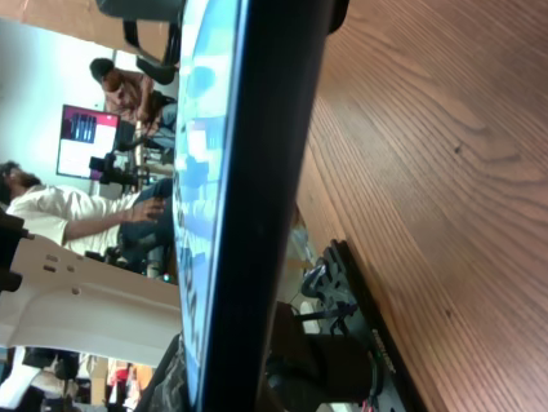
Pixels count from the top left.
[INFO] farther from viewpoint the spot at pixel (516, 91) vs the spot at pixel (255, 115): spot at pixel (516, 91)
[INFO] measured depth of the spot at pixel (290, 327) (centimeters): 39.5
[INFO] the spot at pixel (45, 21) depth estimate (centimeters): 64.4
[INFO] the spot at pixel (311, 336) ↔ the spot at pixel (45, 21) distance (centimeters): 64.1
[INFO] the spot at pixel (432, 319) vs the spot at pixel (125, 289) depth delta (centimeters): 8.6
[INFO] lens-to-spot at pixel (311, 336) distance (centimeters): 40.1
